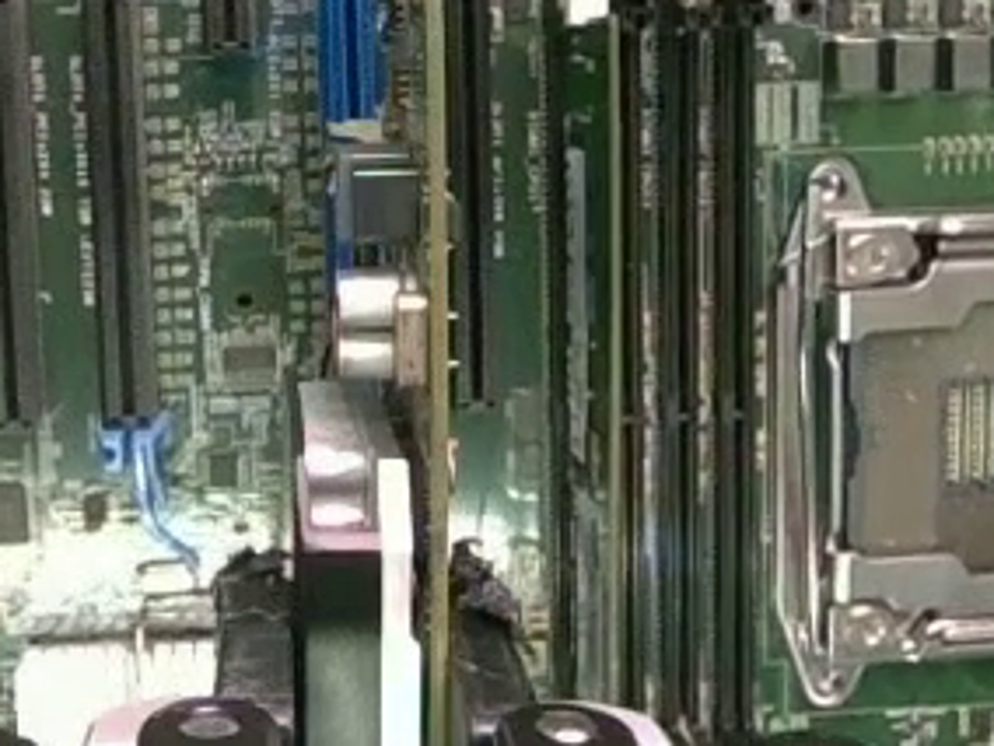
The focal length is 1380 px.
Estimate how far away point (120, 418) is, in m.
0.240
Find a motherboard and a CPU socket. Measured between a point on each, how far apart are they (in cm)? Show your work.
Motherboard: at (932, 22), depth ≈ 24.7 cm
CPU socket: at (971, 362), depth ≈ 25.1 cm
Offset across the image ≈ 6.2 cm
Depth offset = 25.1 - 24.7 = 0.4 cm
Total distance = √(offset across the image² + depth offset²) = √(6.2² + 0.4²) = 6.2 cm
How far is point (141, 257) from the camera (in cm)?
24.6
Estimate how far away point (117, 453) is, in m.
0.236
